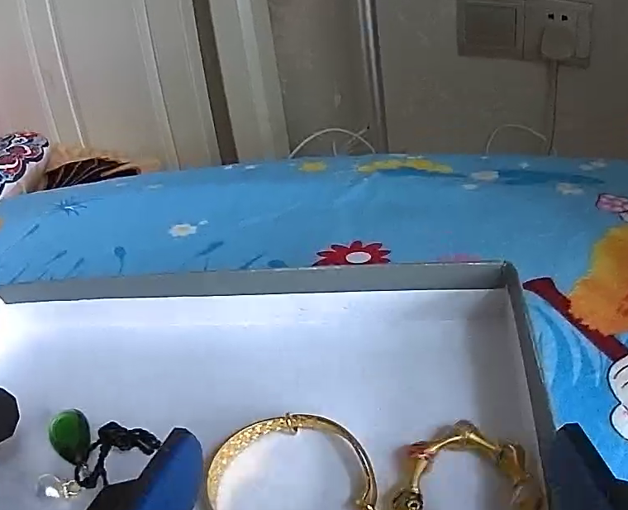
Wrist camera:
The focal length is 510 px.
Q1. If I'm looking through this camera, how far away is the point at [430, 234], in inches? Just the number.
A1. 11.8

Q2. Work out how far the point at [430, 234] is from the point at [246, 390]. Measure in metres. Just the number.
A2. 0.151

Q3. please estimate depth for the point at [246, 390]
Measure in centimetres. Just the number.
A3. 21.0

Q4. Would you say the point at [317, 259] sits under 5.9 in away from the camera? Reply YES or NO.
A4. NO

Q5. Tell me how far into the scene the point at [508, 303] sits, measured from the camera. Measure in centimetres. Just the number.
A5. 20.8

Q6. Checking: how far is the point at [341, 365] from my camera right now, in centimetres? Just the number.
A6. 21.3

